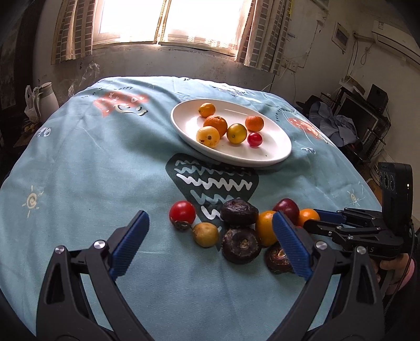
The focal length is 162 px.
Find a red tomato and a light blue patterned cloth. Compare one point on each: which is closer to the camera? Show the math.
Red tomato: pixel (182, 211), depth ≈ 16.0 cm
Light blue patterned cloth: pixel (92, 163), depth ≈ 19.1 cm
Comparison: 16.0 < 19.1
Answer: red tomato
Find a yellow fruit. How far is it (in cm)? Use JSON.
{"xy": [206, 234], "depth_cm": 14.9}
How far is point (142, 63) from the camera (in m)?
0.849
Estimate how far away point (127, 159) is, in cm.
21.9
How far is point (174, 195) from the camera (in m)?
0.195
